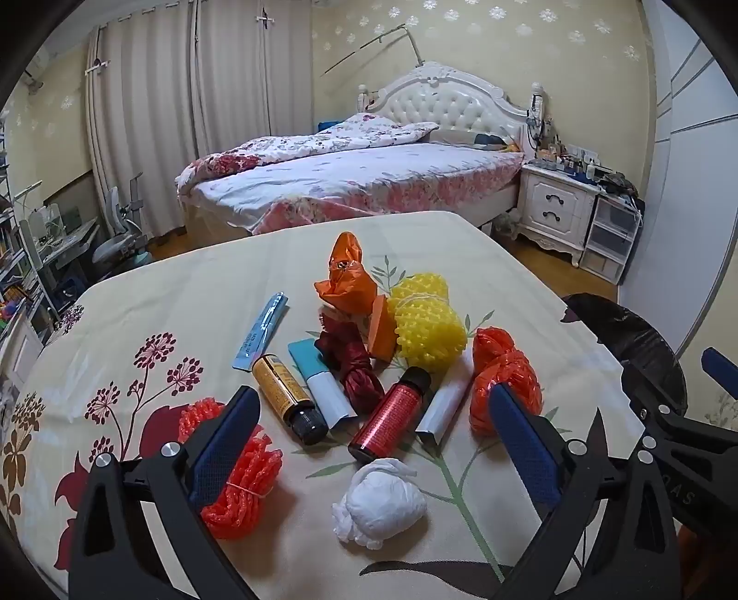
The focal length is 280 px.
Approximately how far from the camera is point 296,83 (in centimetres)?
230.8

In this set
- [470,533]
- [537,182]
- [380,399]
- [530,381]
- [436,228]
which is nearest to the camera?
[470,533]

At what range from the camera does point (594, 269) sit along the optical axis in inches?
56.99

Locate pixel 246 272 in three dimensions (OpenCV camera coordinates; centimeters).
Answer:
(-16.6, -5.0, 34.2)

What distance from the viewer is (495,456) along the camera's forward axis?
148mm

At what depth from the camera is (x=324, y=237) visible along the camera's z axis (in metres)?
0.41

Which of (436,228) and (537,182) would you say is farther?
(537,182)

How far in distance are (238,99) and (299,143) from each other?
4.219 feet

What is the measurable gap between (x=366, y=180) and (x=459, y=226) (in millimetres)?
454

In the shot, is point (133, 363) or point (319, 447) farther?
point (133, 363)

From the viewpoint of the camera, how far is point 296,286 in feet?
1.00

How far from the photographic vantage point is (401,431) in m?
0.16

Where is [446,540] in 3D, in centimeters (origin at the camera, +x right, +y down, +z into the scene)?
(4.0, 12.4, 11.1)

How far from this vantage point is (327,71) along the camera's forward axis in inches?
91.56

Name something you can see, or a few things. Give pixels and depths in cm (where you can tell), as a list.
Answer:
- yellow spiky foam net (427, 321)
- crumpled orange bag (346, 277): 23.6 cm
- dark red knotted bag (353, 365): 18.8 cm
- red bottle (390, 418): 15.5 cm
- amber bottle (288, 397): 16.8 cm
- table (185, 296): 30.6 cm

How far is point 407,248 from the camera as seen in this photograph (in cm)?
36.6

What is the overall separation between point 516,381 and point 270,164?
141.5 cm

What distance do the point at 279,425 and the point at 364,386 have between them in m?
0.07
